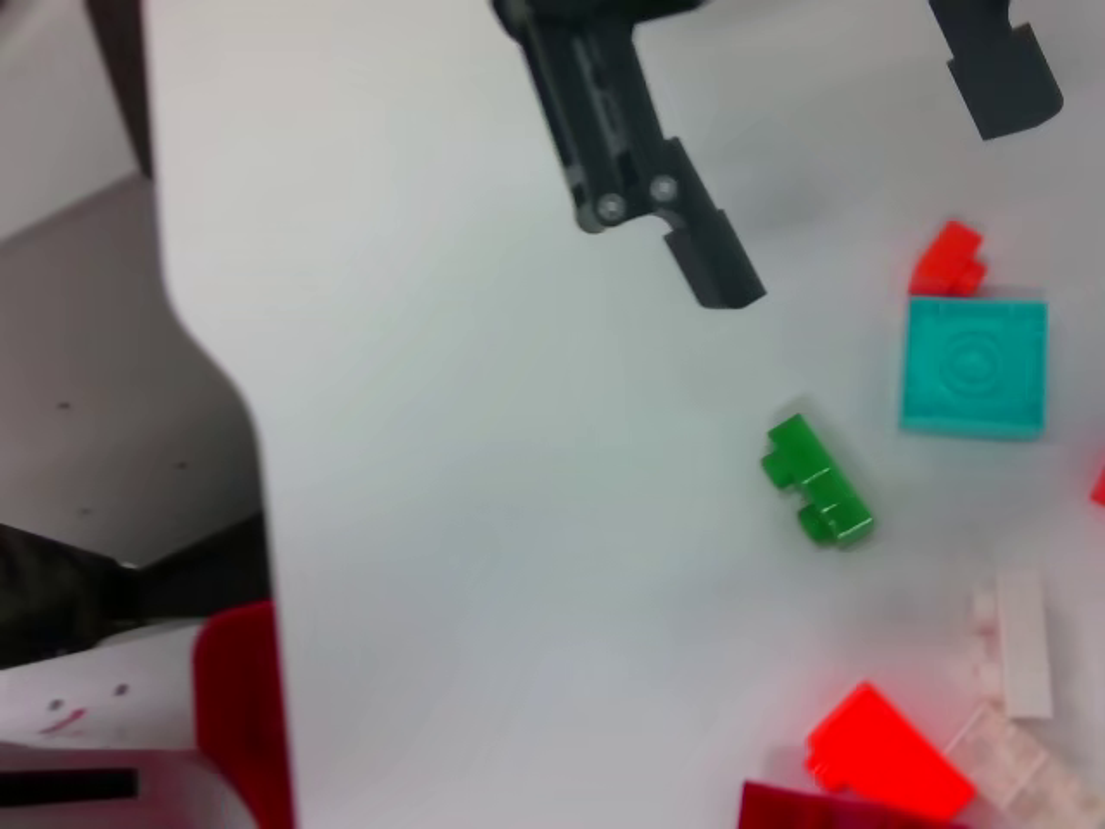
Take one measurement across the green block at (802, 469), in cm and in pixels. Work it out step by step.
True span ≈ 3.2 cm
Edge pixels: (774, 426), (852, 543)
Span in pixels = √((852 - 774)² + (543 - 426)²) = 141 px
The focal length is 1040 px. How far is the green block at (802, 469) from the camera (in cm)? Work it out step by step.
Depth = focal length · true span / span in pixels = 1040 · 3.2 / 141 = 23.6 cm
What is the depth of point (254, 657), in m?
0.69
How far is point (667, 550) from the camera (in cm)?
25.7
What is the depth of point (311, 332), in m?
0.29
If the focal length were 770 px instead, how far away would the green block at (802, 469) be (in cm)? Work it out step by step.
Depth = focal length · true span / span in pixels = 770 · 3.2 / 141 = 17.5 cm
